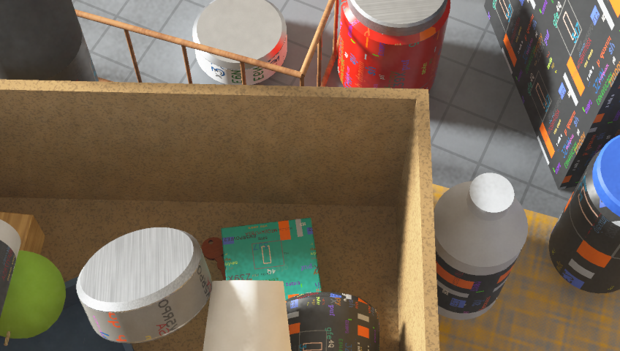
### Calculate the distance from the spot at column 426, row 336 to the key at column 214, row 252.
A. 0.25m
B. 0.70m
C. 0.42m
A.

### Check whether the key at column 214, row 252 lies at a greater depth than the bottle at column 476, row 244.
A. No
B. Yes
B.

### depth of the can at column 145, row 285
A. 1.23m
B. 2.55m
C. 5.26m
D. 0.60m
D.

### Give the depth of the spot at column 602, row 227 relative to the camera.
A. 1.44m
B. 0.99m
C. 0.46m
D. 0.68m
D.

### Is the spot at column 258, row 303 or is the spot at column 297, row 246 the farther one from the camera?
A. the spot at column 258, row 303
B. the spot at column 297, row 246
B.

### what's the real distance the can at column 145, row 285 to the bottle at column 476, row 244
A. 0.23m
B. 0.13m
A.

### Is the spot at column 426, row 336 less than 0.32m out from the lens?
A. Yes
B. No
B.

